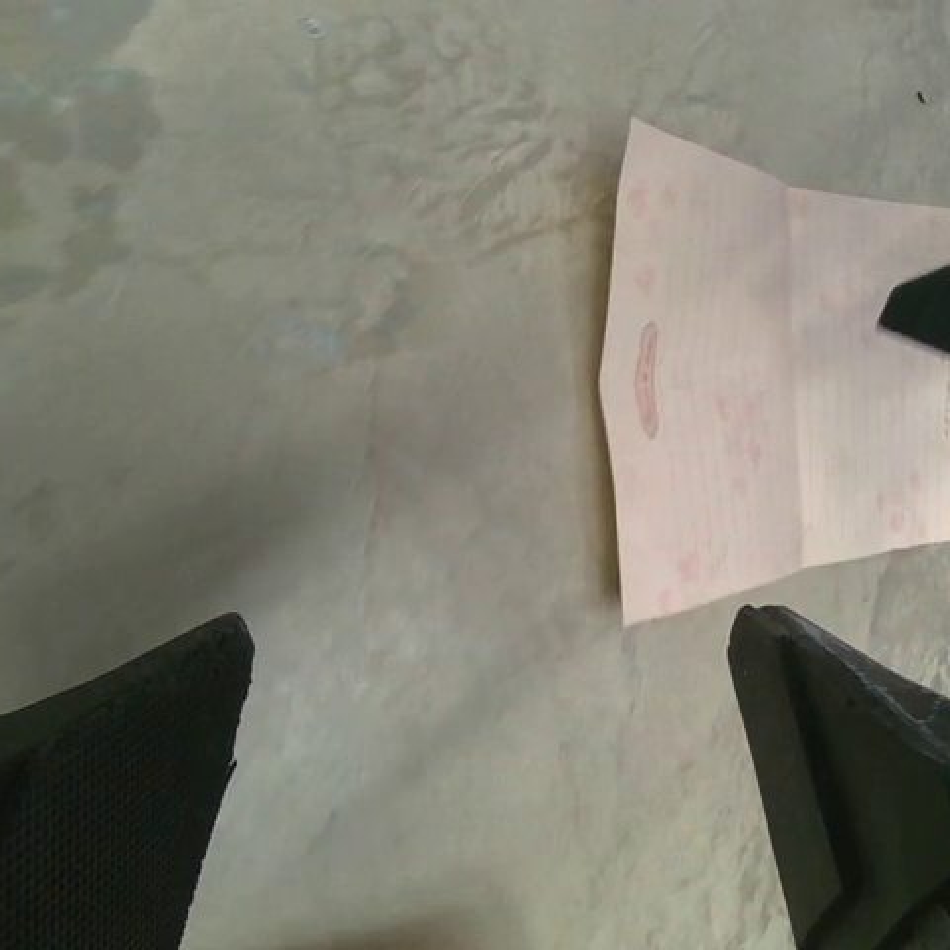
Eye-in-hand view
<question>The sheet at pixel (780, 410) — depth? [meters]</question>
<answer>The sheet sits about 0.311 m away.</answer>
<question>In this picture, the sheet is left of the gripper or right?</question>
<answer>Right.</answer>
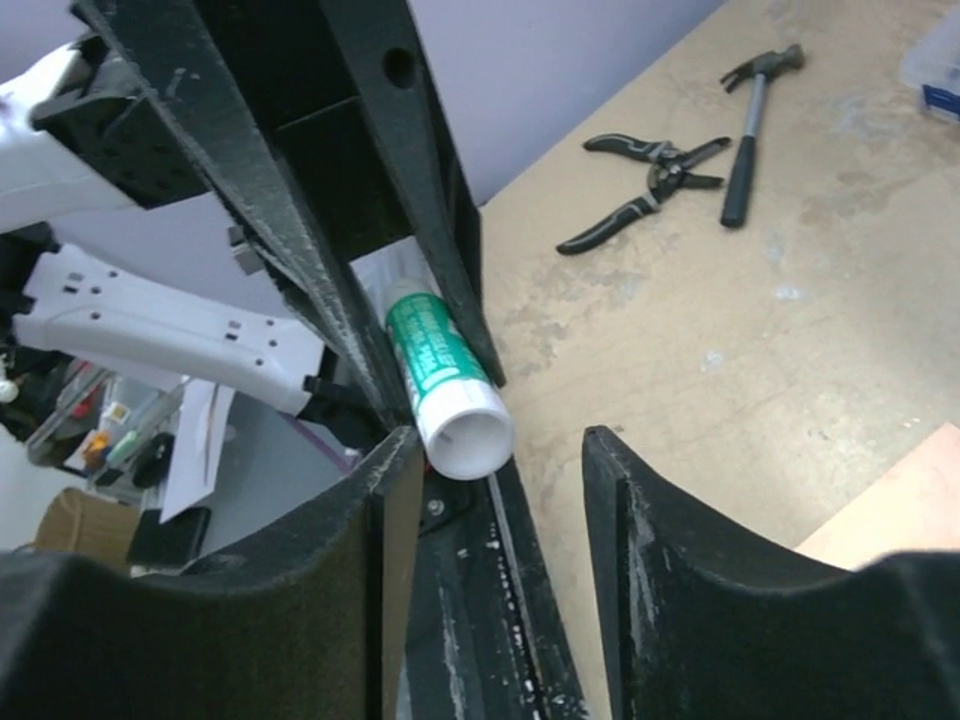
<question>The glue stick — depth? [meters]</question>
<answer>The glue stick sits about 0.134 m away.</answer>
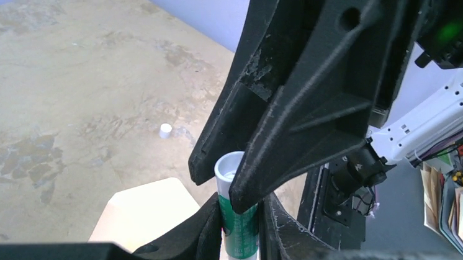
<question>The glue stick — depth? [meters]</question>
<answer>The glue stick sits about 0.123 m away.</answer>
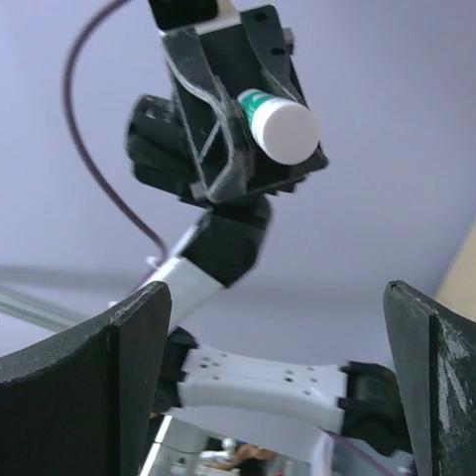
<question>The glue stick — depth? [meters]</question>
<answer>The glue stick sits about 0.138 m away.</answer>
